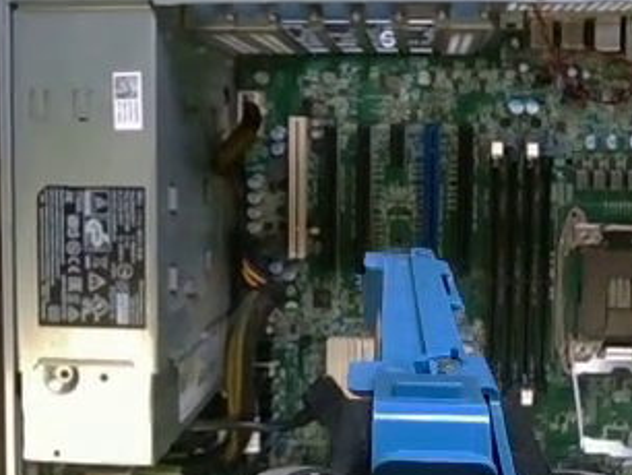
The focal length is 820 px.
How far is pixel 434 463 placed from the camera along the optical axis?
11.1 cm

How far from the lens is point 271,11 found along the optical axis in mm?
371

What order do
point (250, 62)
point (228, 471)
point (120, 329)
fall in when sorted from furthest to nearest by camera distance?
1. point (250, 62)
2. point (228, 471)
3. point (120, 329)

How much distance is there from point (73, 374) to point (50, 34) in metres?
0.155

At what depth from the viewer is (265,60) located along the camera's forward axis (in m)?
0.502

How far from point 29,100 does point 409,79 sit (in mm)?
226

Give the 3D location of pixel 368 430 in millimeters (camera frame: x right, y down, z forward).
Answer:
(8, 30, 129)

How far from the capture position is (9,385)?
380 millimetres

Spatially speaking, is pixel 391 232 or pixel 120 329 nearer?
pixel 120 329

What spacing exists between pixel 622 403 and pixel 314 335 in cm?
19.6

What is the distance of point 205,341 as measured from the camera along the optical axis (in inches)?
18.08

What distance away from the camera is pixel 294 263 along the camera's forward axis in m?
0.511

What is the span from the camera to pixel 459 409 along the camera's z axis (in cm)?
12.3

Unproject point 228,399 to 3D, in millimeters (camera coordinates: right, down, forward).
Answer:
(-47, 87, 448)

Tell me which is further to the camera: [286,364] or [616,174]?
[286,364]

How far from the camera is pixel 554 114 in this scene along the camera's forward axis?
48.3 centimetres

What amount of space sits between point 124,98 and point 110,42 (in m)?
0.025

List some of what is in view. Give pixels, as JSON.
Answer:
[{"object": "disk", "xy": [422, 358]}]
